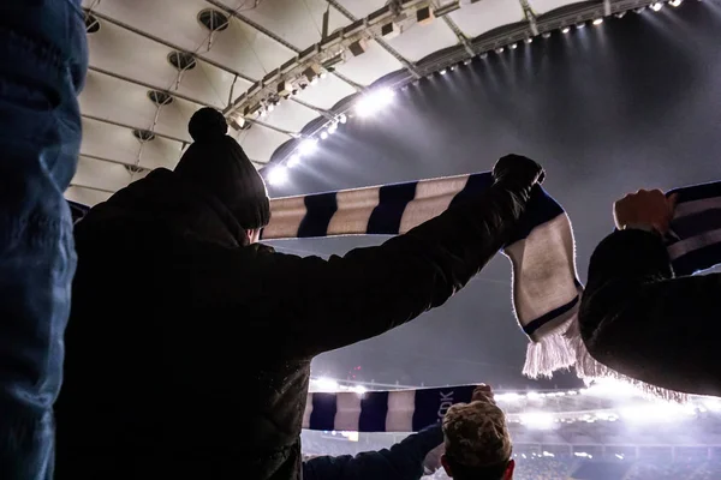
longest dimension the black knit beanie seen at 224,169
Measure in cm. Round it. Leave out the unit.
29
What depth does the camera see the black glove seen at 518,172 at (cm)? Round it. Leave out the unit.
150
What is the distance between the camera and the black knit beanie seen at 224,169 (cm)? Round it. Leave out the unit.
135
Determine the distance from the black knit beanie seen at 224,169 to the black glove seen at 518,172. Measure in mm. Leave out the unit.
707
